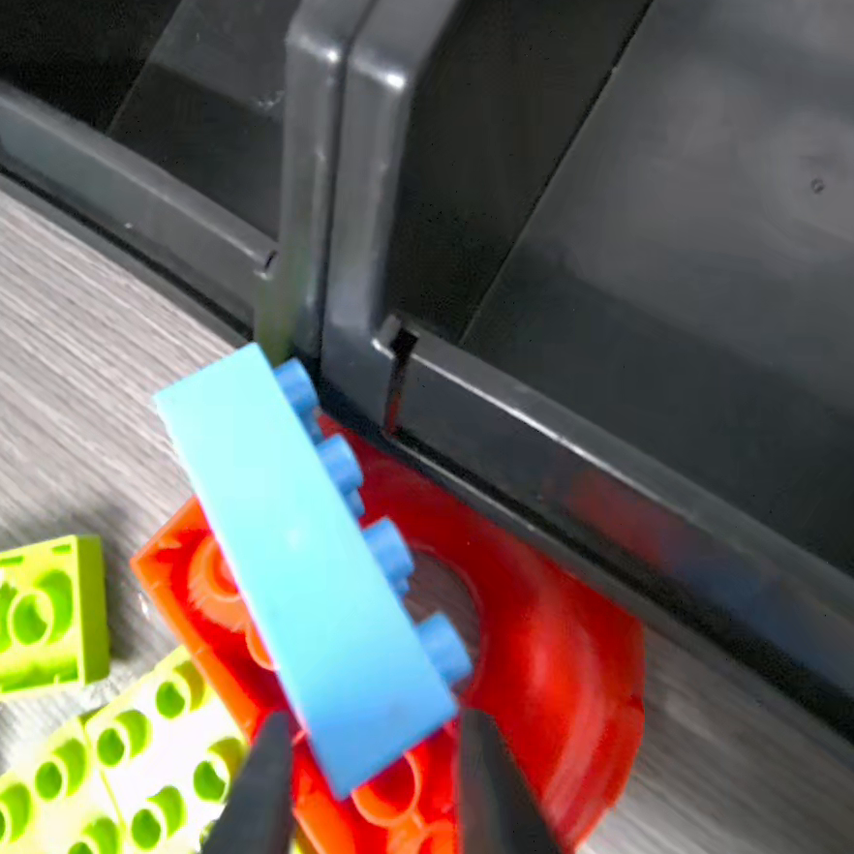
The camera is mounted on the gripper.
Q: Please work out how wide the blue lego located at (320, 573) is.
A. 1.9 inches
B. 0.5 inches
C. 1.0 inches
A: C
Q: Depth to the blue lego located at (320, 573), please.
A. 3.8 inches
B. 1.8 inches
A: A
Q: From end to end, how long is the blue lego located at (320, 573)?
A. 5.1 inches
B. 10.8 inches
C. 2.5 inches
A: C
